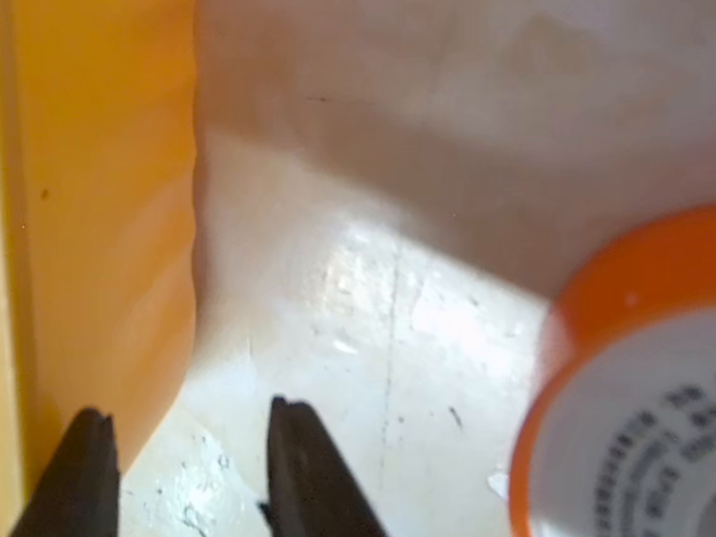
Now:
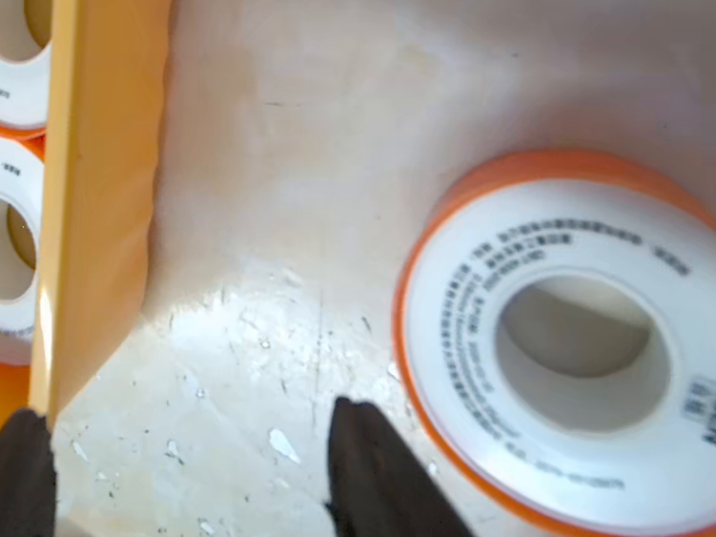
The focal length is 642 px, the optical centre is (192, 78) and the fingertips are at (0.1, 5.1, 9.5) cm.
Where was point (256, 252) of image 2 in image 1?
[296, 304]
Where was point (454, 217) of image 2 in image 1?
[637, 332]
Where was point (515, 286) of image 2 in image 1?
out of view
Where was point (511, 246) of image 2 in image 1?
out of view
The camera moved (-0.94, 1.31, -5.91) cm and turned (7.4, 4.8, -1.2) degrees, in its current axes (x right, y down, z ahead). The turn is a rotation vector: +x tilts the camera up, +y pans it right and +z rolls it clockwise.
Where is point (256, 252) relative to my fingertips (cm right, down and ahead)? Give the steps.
Match in image 1: (296, 304)
Lens distortion: small
With the camera's turn undone = (296, 304) rotated by (-7.4, -4.8, 1.2) degrees = (240, 401)
Shift in y = 401 − 252 = 149 px
Pixels from centre = 401 − 78 = 323 px
Depth = (focal length × move down − pixels from centre × move ahead) / shift = (642 × 1.31 − 323 × (-5.91)) / 149 = (841.02 − (-1908.93)) / 149 = 2749.95 / 149 = 18.5 cm
Right of the camera ≈ 1.9 cm
Down from the camera ≈ 4.7 cm
From the fingertips = (right, down, depth) − fingertips = (1.9, 4.7, 18.5) − (0.1, 5.1, 9.5) = (1.8, -0.4, 9.0) cm
If I closed now, would that point be between the fingertips? no
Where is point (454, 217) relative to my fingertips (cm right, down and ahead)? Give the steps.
Match in image 1: (637, 332)
Lens distortion: small
With the camera's turn undone = (637, 332) rotated by (-7.4, -4.8, 1.2) degrees = (579, 426)
Shift in y = 426 − 217 = 209 px
Pixels from centre = 426 − 78 = 348 px
Depth = (focal length × move down − pixels from centre × move ahead) / shift = (642 × 1.31 − 348 × (-5.91)) / 209 = (841.02 − (-2056.68)) / 209 = 2897.7 / 209 = 13.9 cm
Right of the camera ≈ 5.7 cm
Down from the camera ≈ 2.8 cm
From the fingertips = (right, down, depth) − fingertips = (5.7, 2.8, 13.9) − (0.1, 5.1, 9.5) = (5.6, -2.3, 4.4) cm
If I closed now, would that point be between the fingertips? no
